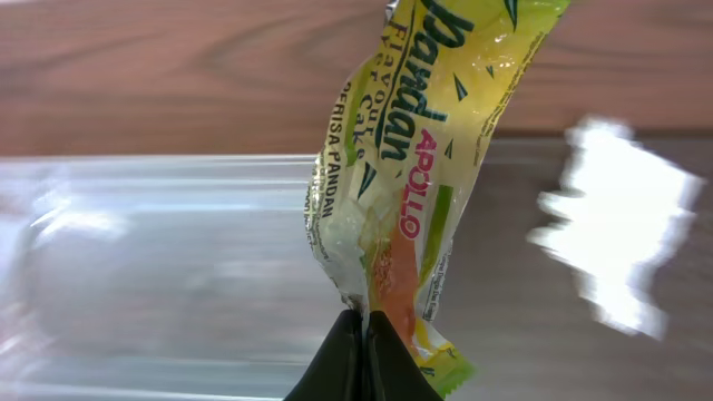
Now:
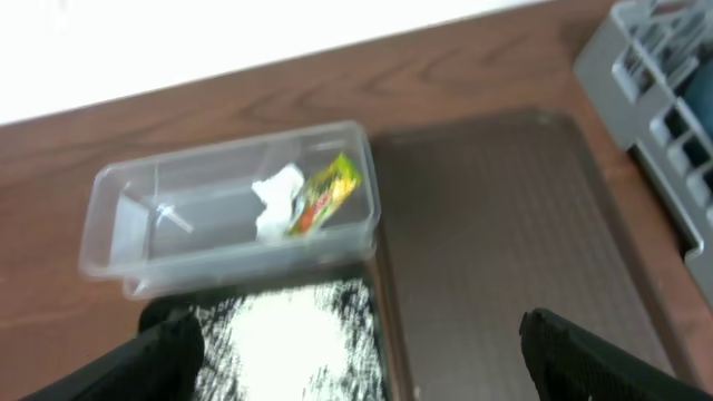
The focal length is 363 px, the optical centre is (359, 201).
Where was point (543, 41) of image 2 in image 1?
out of view
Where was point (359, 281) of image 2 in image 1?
out of view
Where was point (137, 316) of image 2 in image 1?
out of view
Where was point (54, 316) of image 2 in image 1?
out of view
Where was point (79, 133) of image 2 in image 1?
out of view
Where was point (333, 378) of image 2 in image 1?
out of view
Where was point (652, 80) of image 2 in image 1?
out of view
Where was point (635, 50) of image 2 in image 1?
out of view
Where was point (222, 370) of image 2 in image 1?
out of view
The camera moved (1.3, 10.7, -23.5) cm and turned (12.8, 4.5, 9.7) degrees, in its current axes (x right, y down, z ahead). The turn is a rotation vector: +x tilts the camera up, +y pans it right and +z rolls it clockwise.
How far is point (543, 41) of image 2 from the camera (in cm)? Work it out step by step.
Match in image 1: out of view, so can't triangulate
Estimated depth: about 58.4 cm
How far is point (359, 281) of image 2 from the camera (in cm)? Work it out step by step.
Match in image 1: out of view, so can't triangulate
Estimated depth: about 44.1 cm
